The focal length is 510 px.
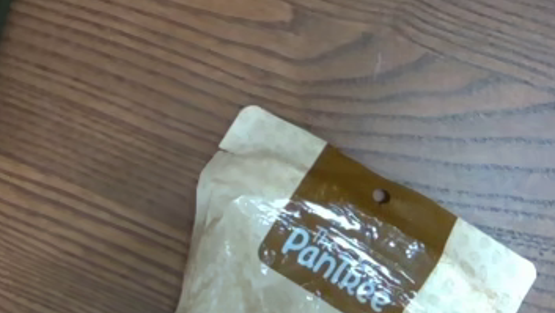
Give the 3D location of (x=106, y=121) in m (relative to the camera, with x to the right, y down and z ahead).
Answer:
(-0.088, -0.017, 0.260)

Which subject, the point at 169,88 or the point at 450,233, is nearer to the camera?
the point at 450,233

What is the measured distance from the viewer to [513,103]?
0.785ft

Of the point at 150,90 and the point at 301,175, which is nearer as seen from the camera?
the point at 301,175

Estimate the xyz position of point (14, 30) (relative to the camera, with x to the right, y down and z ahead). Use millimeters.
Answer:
(-139, -66, 270)

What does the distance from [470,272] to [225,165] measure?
0.119 meters

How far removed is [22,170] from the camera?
0.263 meters

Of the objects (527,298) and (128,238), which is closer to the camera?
(527,298)

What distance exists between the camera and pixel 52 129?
263 millimetres

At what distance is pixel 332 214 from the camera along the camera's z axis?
0.735 feet

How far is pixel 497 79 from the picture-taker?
0.241 metres

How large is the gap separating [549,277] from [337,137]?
115 millimetres

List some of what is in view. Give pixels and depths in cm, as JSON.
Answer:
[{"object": "pouch", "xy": [326, 290], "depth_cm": 22.1}]

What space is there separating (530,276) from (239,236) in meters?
0.133

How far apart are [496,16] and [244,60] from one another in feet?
0.391

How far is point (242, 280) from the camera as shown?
0.216 metres

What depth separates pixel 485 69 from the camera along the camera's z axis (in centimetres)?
24.2

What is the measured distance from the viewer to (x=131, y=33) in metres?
0.263
